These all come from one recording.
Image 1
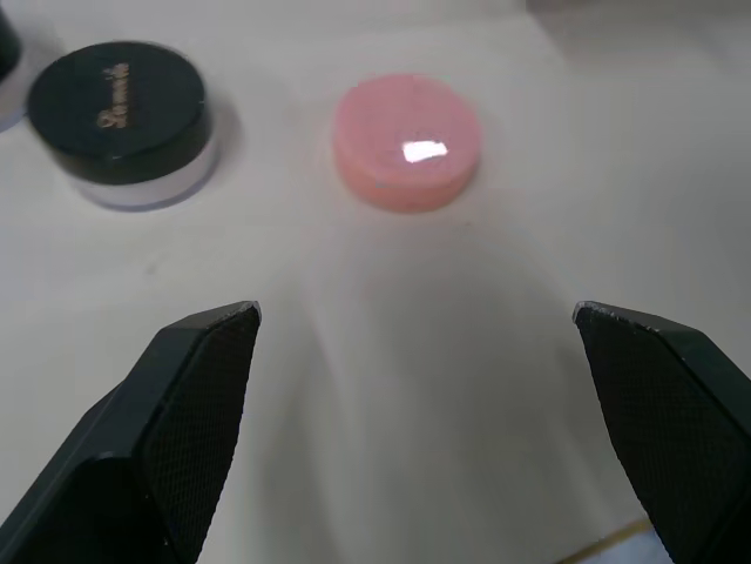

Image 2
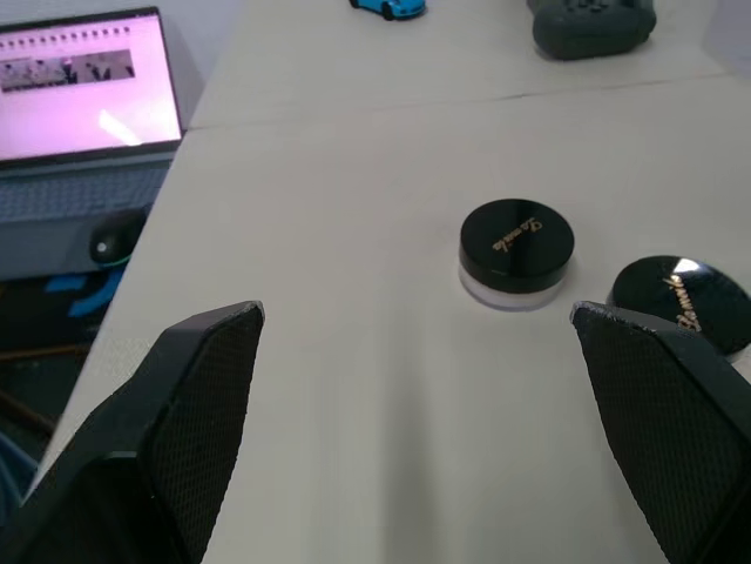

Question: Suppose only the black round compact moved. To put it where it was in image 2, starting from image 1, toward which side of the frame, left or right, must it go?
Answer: right

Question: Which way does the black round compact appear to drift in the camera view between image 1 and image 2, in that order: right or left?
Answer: right

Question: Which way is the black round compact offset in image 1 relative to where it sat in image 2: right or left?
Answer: left

